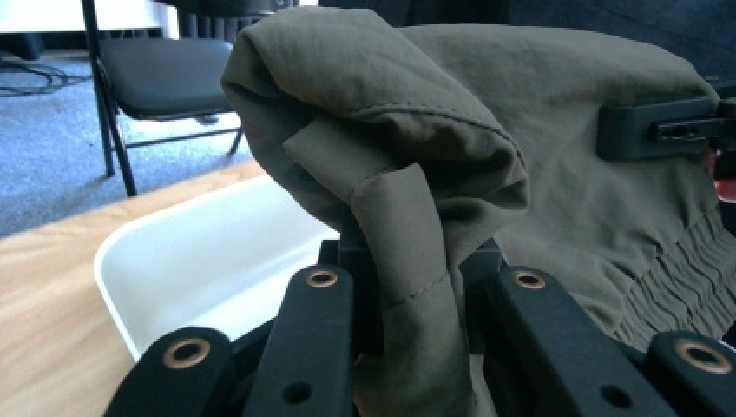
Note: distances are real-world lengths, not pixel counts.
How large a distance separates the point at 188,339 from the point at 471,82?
150 mm

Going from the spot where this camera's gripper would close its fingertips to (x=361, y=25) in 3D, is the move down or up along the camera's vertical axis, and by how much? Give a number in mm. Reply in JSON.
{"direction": "up", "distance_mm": 51}

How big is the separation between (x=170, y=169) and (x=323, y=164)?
4.601 ft

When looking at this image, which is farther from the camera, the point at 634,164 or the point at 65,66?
the point at 65,66

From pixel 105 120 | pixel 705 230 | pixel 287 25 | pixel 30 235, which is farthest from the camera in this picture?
pixel 105 120

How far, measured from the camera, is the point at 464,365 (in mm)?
77

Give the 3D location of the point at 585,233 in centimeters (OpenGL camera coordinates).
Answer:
(10.0, -1.1, -17.2)

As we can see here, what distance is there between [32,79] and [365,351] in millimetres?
2048

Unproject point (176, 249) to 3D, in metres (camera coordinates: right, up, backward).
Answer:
(-0.142, -0.030, -0.278)

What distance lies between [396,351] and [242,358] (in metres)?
0.030

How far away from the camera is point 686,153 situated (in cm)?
16.7

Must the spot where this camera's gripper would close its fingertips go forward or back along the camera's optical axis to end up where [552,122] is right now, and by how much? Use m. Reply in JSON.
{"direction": "forward", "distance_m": 0.061}

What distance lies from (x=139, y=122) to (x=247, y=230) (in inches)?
56.91

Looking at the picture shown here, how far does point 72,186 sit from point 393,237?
4.662 feet

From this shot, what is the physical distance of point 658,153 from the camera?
0.165 m

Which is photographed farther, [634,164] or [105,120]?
[105,120]

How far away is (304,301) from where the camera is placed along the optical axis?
6.9 centimetres

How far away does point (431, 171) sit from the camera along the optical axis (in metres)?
0.092

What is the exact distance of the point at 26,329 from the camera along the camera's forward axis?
0.887 ft

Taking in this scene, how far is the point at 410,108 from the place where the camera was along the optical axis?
81 mm

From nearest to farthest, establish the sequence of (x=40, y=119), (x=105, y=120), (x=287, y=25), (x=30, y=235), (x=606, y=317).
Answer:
(x=287, y=25), (x=606, y=317), (x=30, y=235), (x=105, y=120), (x=40, y=119)

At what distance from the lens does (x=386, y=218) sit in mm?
77

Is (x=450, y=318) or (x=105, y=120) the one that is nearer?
(x=450, y=318)

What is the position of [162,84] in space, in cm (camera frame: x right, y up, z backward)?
(-48.2, 29.2, -87.7)

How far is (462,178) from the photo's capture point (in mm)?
90

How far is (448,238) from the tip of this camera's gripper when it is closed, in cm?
3.1

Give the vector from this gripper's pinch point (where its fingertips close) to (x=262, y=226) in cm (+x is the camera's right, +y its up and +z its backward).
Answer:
(-10.3, -0.8, -22.0)
